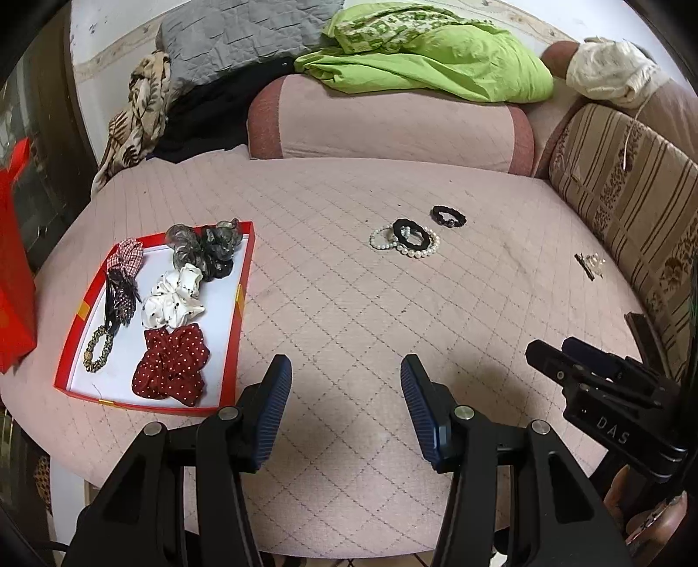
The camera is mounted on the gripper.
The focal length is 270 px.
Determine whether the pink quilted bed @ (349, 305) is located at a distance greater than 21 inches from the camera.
No
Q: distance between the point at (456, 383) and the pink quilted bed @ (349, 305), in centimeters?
14 centimeters
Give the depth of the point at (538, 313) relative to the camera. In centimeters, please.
29 centimeters
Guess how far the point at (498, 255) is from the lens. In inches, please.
14 inches
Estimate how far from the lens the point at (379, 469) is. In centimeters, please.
19 centimeters
